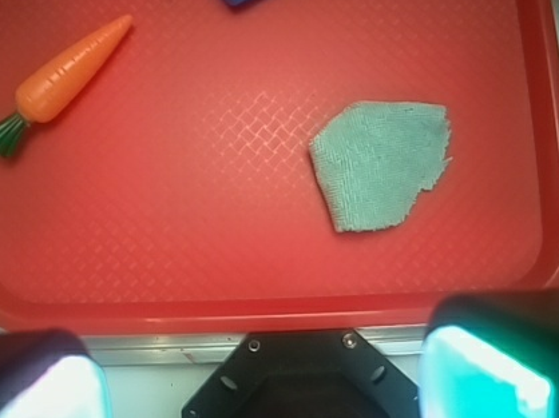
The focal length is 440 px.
Q1. Which is nearer to us in this shot, the surface at 211,395 or the surface at 483,146?
A1. surface at 211,395

